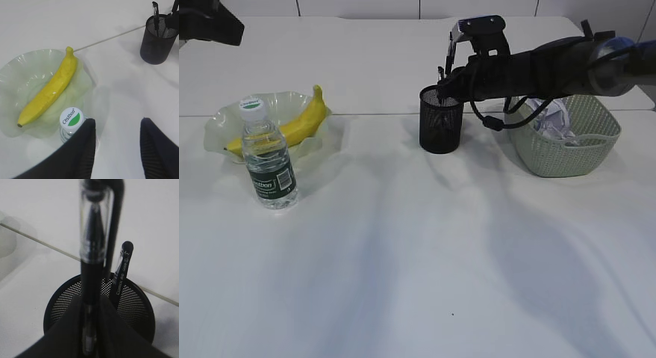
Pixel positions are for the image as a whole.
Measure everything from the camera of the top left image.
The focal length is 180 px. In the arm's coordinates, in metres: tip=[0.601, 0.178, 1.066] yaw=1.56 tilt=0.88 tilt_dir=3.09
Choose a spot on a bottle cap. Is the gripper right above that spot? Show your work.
Bottle cap: pixel (72, 118)
Where the gripper would land: (109, 170)
Error right in the picture ≈ -0.053 m
Error up in the picture ≈ 0.048 m
Picture right, in the arm's axes = (cos(yaw), sin(yaw)) = (cos(1.56), sin(1.56)) = (0.011, 1.000)
Picture up, in the arm's axes = (-sin(yaw), cos(yaw)) = (-1.000, 0.011)
Move = error right · picture right + error up · picture up = -0.053 · (0.011, 1.000) + 0.048 · (-1.000, 0.011) = (-0.049, -0.052) m
Target = tip + move = (0.601, 0.178) + (-0.049, -0.052) = (0.552, 0.126) m
Length of the move = √((-0.049)² + (-0.052)²) = 0.071 m
Lined up (within 0.02 m)? 0.071 ≥ 0.02, so no
